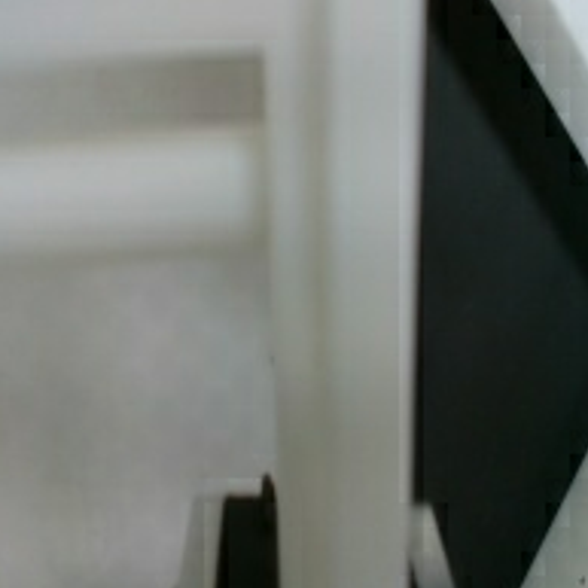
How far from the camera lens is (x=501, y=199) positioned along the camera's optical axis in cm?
18.9

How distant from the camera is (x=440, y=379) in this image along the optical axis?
7.70 inches

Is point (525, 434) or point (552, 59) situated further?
point (525, 434)

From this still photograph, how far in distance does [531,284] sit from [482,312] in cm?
2.1

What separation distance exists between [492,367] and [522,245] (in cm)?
3.0

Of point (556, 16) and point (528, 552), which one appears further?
point (528, 552)

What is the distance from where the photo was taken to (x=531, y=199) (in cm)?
19.1

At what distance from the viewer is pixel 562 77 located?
0.170 m

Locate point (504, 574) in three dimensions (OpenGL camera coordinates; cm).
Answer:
(9.0, -6.8, -21.2)

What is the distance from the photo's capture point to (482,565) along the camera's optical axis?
21.0 cm

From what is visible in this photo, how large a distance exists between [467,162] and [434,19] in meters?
0.033

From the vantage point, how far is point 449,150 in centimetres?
18.4

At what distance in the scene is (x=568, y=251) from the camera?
19.6cm

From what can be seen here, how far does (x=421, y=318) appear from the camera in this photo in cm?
19.2

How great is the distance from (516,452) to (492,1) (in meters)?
0.103

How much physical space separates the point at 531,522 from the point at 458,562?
0.109 feet

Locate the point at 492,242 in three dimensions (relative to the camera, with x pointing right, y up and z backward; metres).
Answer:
(0.078, 0.011, -0.191)

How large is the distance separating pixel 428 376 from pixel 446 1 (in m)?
0.081

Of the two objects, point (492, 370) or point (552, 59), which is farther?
point (492, 370)

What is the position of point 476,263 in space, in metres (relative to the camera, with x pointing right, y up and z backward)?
(0.072, 0.007, -0.191)

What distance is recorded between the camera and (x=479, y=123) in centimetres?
18.4
